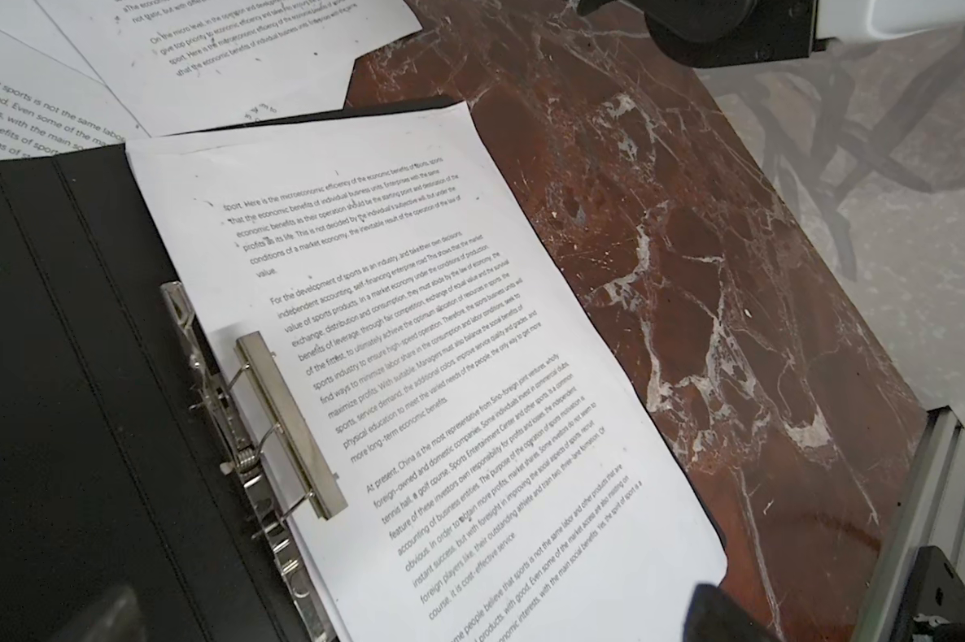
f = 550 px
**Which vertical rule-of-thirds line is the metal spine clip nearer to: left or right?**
left

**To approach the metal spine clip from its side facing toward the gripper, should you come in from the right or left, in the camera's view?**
right

